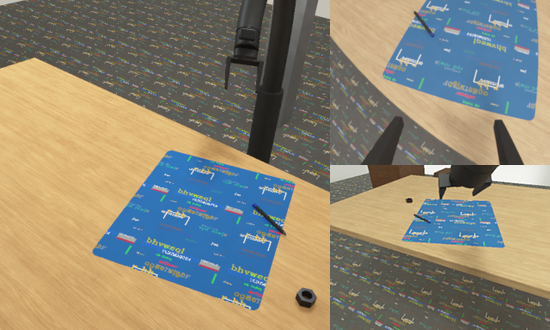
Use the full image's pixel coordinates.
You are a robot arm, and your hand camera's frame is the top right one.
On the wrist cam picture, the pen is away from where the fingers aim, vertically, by 0.028 m up.
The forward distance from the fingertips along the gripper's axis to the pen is 0.322 m.
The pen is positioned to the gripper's left.
